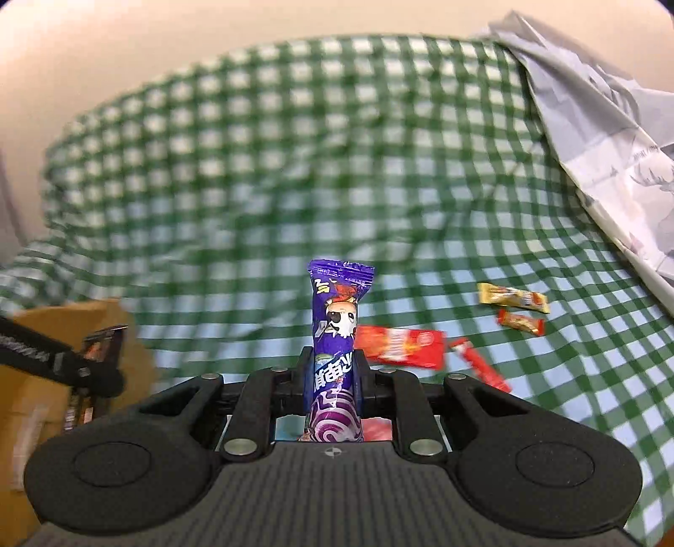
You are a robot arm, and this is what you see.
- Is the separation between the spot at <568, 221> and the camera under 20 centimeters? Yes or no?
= no
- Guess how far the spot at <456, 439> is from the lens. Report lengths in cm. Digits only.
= 7.1
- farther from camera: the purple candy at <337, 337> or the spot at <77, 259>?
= spot at <77, 259>
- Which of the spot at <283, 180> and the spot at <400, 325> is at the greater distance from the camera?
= spot at <283, 180>
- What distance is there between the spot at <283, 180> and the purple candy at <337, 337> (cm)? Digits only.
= 42.0
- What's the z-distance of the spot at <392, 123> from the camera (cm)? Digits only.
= 50.6
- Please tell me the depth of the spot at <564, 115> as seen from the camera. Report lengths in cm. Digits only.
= 48.6
